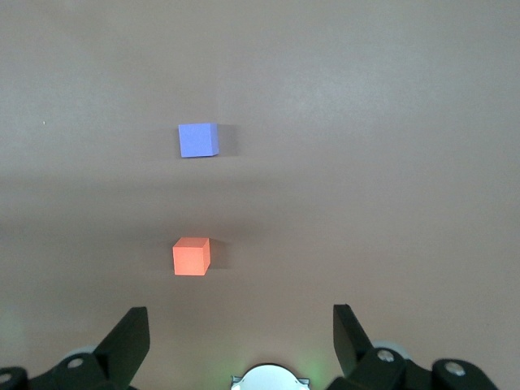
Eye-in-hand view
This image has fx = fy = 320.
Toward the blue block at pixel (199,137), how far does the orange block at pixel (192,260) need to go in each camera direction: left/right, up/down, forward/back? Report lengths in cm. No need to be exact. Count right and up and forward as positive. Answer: +3, +24, -6
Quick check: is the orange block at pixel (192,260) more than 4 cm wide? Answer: yes
